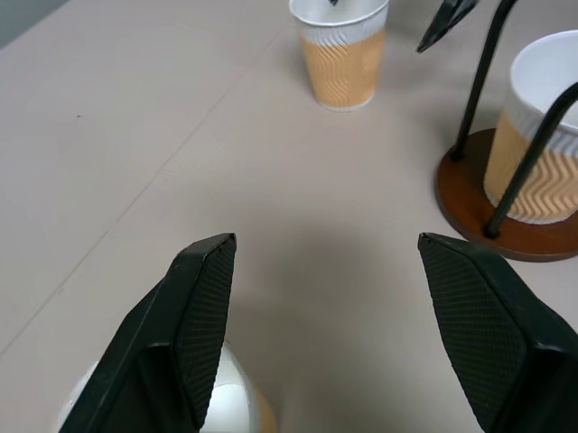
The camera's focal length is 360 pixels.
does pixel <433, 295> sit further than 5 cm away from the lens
Yes.
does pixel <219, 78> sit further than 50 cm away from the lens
No.
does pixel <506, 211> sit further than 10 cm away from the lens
Yes.
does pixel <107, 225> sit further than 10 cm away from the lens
Yes.
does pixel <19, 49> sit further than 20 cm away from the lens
Yes.
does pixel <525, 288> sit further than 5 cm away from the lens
Yes.
